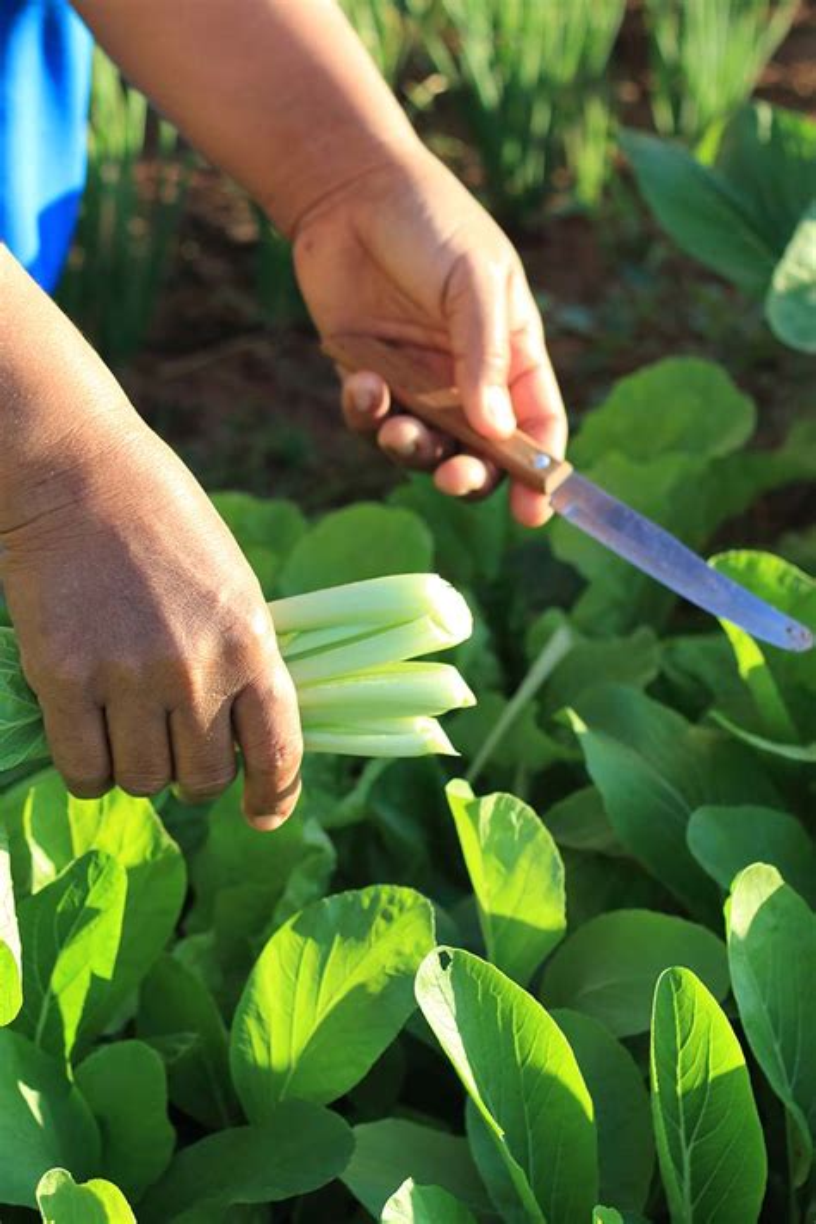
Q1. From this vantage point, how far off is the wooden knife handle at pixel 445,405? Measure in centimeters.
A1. 89.6 centimeters

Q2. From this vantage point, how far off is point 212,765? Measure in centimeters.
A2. 71.8 centimeters

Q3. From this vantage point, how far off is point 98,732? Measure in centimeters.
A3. 70.7 centimeters

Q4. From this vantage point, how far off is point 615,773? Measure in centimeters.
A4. 85.5 centimeters

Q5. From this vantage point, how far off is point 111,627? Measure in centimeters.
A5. 68.9 centimeters

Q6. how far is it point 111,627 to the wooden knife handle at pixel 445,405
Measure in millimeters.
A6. 242 millimeters

